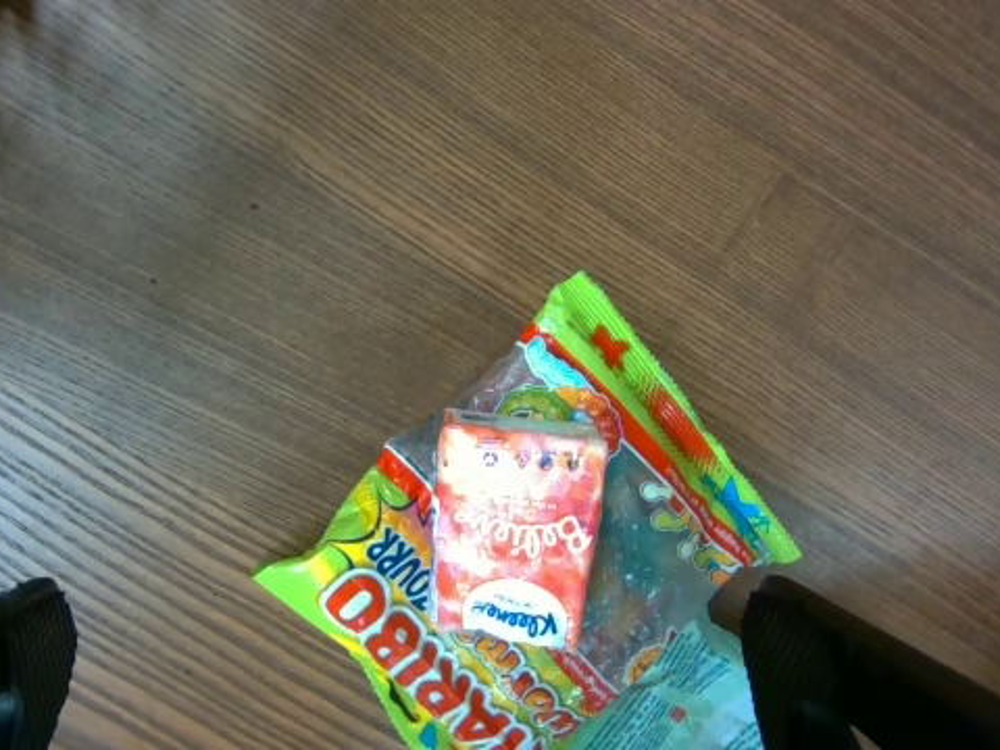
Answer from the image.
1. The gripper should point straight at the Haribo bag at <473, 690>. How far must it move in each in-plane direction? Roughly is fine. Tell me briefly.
Move 2 centimeters right and 14 centimeters down.
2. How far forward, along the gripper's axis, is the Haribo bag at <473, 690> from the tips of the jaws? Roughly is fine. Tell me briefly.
Around 10 centimeters to go.
